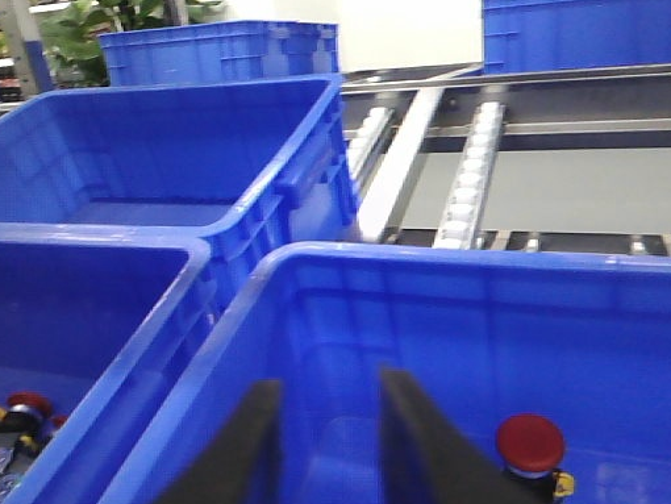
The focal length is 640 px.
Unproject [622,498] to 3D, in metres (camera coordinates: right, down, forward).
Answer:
(0.180, 0.154, 0.411)

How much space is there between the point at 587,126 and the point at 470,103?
0.168m

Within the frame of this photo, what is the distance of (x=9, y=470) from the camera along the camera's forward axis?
48.8 centimetres

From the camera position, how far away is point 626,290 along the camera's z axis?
358mm

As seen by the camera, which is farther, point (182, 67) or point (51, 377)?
point (182, 67)

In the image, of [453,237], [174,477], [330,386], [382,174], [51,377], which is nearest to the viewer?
[174,477]

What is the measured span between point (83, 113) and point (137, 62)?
80.4 cm

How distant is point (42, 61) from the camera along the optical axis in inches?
57.16

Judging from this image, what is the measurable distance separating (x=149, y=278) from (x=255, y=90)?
0.322 metres

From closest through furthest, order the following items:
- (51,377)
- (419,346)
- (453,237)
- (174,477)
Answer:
(174,477) → (419,346) → (51,377) → (453,237)

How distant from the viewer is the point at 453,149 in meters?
0.972

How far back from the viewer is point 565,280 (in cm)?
36.6

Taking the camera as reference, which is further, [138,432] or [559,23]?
[559,23]

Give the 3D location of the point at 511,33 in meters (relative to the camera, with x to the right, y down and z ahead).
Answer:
(0.329, -0.409, 1.216)

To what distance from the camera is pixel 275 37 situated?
156.0 cm

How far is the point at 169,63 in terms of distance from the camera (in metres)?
1.535

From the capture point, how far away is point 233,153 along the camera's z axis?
78.1 centimetres

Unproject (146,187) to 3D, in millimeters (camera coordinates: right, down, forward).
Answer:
(-252, -86, 858)

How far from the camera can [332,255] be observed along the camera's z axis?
41.1 cm

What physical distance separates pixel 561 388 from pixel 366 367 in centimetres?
13.0

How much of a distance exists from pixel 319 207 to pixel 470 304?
264 millimetres

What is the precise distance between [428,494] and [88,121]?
83.5 centimetres

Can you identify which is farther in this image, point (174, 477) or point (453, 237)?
point (453, 237)
